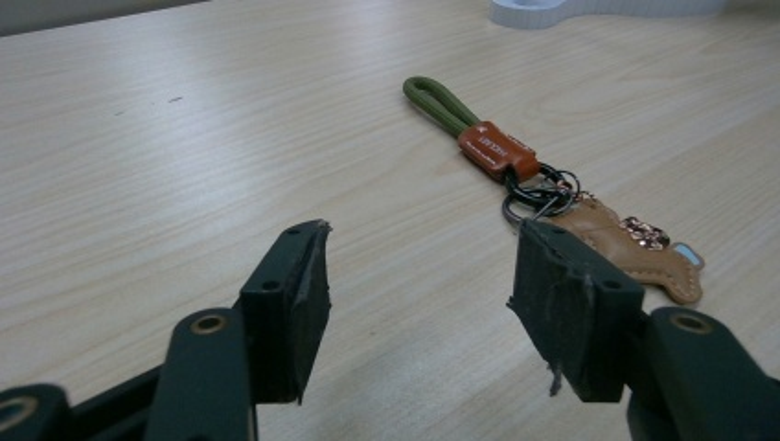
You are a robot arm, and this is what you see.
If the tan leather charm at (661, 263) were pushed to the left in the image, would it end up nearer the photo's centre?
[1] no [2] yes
[2] yes
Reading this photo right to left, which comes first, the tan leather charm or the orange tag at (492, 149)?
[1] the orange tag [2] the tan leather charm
[2] the tan leather charm
